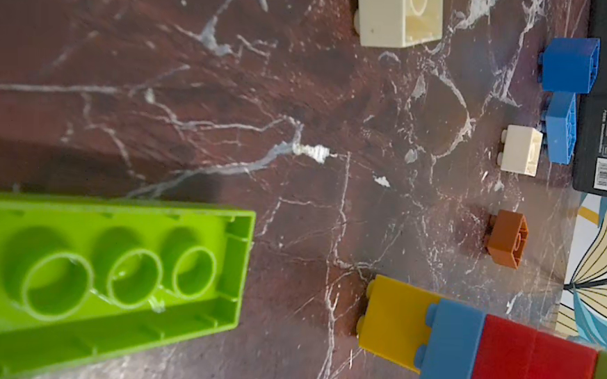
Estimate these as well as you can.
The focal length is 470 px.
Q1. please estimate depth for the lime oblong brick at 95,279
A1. Roughly 10.9 cm.

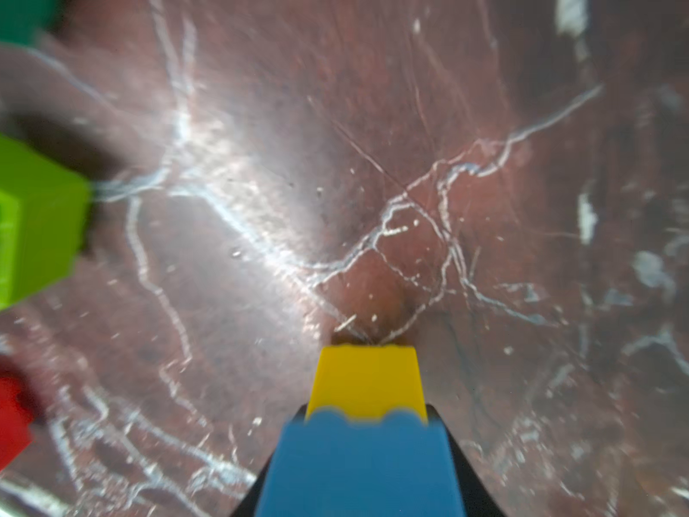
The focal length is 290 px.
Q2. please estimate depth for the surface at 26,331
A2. Roughly 11.7 cm.

